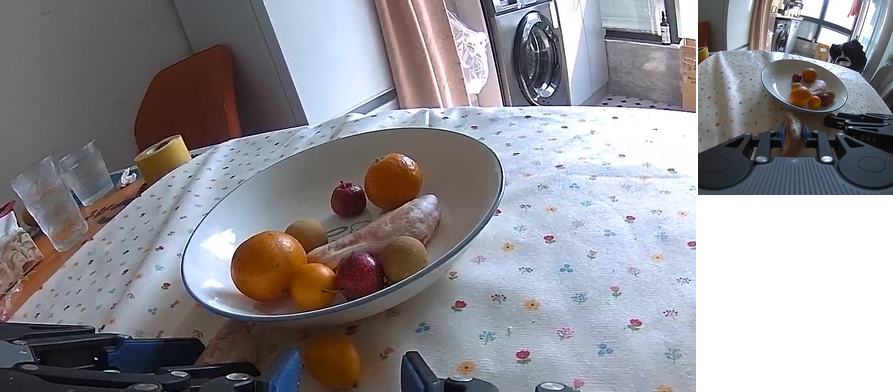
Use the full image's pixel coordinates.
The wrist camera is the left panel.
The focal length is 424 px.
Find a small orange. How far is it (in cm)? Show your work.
Position in the image: (332, 359)
Edges: (327, 332), (336, 390)
Size in the image = sqrt((336 - 327)**2 + (390 - 332)**2) = 59 px
Actual size ~ 2.7 cm
Depth = focal length * actual size / size in the image = 424 * 2.7 / 59 = 19.4 cm
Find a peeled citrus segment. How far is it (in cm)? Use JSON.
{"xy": [228, 343], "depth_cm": 21.3}
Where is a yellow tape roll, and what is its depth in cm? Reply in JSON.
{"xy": [164, 161], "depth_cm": 54.8}
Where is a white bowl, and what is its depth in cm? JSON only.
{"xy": [201, 245], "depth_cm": 27.3}
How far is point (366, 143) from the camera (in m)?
0.329
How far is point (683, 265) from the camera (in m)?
0.171
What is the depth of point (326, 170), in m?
0.334
